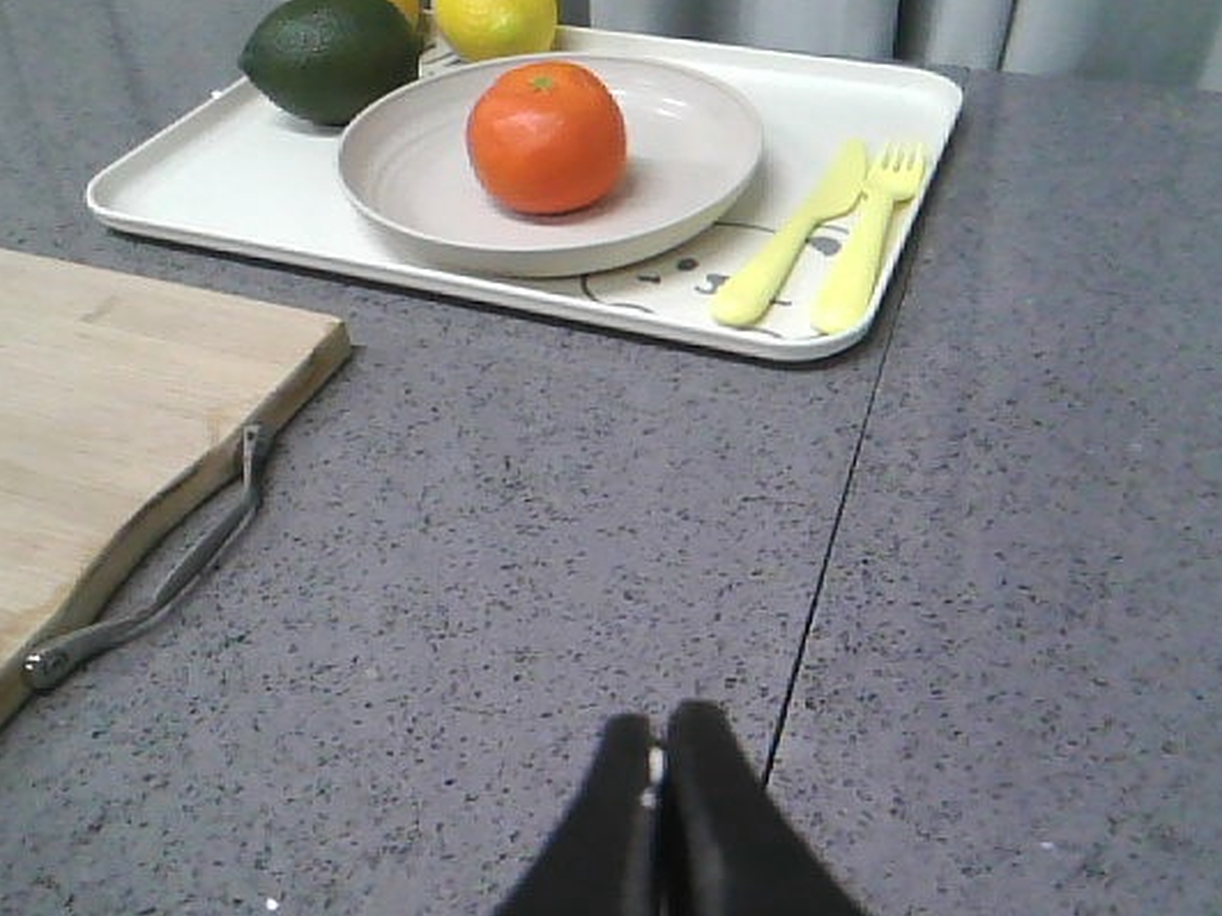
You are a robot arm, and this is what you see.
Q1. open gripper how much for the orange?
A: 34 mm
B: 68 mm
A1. B: 68 mm

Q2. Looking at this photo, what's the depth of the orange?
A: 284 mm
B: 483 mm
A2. B: 483 mm

